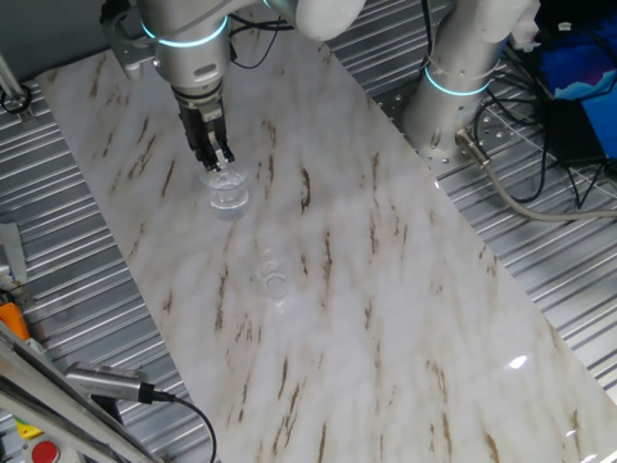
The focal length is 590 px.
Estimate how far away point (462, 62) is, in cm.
101.4
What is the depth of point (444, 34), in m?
1.002
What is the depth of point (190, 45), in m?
0.686
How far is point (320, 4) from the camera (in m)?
0.615
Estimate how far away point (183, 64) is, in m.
0.710
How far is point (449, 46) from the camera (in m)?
1.005
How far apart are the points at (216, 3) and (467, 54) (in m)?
0.502
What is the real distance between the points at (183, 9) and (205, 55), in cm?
7.6
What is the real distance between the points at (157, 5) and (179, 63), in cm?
8.4
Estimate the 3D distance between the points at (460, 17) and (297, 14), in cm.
42.4
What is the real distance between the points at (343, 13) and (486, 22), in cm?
37.5
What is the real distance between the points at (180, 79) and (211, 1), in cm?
11.6
